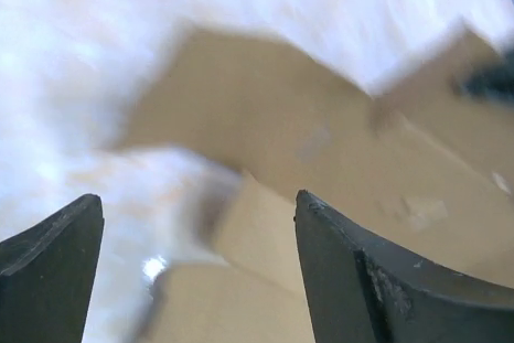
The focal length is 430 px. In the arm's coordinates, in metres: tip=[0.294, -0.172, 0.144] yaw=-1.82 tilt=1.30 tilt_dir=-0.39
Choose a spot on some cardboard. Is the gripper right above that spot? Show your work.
Cardboard: at (415, 163)
Where the gripper would land: (99, 256)
Offset right in the picture ≈ 0.164 m
Offset up in the picture ≈ 0.053 m
Picture right, in the arm's axes = (cos(yaw), sin(yaw)) = (cos(-1.82), sin(-1.82)) = (-0.247, -0.969)
Picture up, in the arm's axes = (-sin(yaw), cos(yaw)) = (0.969, -0.247)
Move = offset right * picture right + offset up * picture up = 0.164 * (-0.247, -0.969) + 0.053 * (0.969, -0.247) = (0.011, -0.172) m
Goal = tip + move = (0.294, -0.172) + (0.011, -0.172) = (0.305, -0.344) m
Distance to move = sqrt(0.011^2 + (-0.172)^2) = 0.172 m
Lined up (within 0.02 m)? 0.172 >= 0.02, so no
